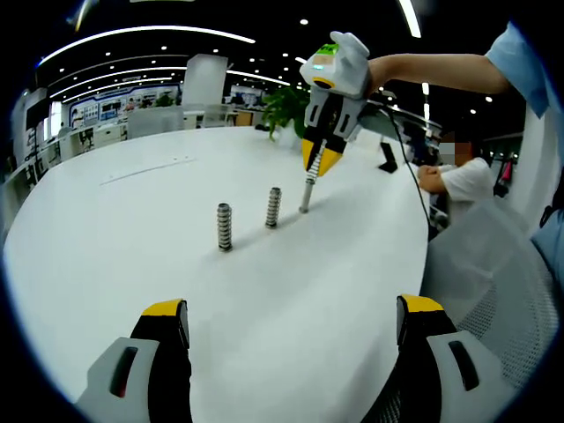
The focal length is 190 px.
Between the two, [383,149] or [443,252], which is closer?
[443,252]

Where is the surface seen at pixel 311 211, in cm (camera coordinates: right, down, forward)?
(3.9, -0.5, 32.8)

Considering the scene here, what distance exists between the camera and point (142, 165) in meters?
0.387

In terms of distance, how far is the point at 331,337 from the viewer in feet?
0.459

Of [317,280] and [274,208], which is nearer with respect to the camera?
[317,280]

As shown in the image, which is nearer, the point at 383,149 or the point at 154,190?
the point at 154,190

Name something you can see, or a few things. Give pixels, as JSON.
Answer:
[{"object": "person", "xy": [458, 181]}]

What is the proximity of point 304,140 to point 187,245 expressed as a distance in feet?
0.726

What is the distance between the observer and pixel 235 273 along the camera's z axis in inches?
7.32

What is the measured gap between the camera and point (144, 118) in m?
0.882

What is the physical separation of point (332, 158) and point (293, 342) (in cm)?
23.0

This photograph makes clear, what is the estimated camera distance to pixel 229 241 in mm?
208

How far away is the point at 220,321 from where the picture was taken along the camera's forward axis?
0.447 ft

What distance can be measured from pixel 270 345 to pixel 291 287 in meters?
0.069

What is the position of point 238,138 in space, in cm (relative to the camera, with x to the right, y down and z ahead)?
(-22.7, -33.4, 76.2)

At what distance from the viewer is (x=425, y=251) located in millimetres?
277

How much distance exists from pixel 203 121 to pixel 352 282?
317.0cm

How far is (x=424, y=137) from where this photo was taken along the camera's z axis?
13.207 ft
